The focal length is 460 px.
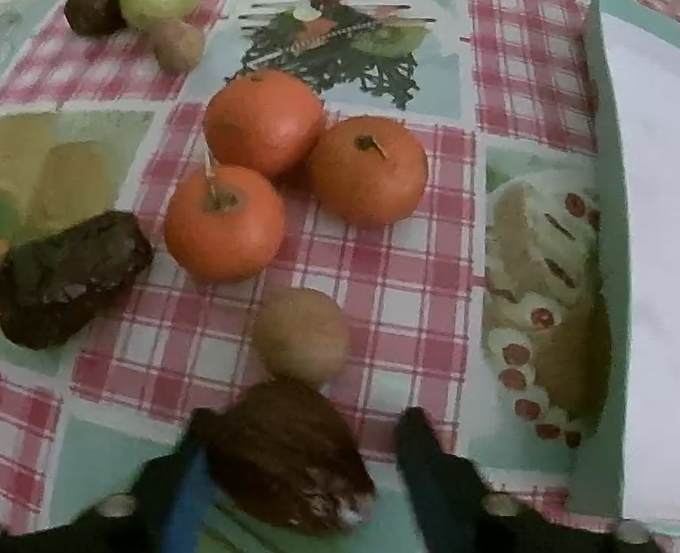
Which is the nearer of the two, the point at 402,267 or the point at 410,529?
the point at 410,529

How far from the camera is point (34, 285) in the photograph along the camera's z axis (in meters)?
0.113

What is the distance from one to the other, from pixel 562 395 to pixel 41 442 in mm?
173

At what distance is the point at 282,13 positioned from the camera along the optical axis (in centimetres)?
20.1

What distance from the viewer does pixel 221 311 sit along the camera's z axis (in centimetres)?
14.1

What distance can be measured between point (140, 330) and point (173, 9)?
0.499 feet

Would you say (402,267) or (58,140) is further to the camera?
(58,140)

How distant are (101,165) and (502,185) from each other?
15.8 cm

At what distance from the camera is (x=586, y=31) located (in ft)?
0.602

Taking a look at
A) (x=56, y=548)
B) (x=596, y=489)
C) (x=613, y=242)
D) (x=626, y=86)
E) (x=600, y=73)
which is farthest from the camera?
(x=626, y=86)

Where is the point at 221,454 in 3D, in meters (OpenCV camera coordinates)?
(-0.029, 0.044, 0.104)

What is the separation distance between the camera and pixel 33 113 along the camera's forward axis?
17.9cm

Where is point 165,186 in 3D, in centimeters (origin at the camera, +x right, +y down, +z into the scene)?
(-6.5, -3.5, 16.0)

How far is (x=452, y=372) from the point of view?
135mm

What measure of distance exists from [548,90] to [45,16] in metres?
0.297

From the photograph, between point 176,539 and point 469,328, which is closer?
point 176,539

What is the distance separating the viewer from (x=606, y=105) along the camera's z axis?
0.490 feet

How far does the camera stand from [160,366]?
134mm

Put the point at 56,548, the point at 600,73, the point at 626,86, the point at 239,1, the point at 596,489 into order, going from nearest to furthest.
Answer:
the point at 56,548, the point at 596,489, the point at 600,73, the point at 626,86, the point at 239,1

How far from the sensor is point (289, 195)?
0.158m

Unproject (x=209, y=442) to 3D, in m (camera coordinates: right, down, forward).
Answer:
(-0.032, 0.042, 0.106)

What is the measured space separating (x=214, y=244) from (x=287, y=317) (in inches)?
1.12

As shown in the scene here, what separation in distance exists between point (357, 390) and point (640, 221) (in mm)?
131
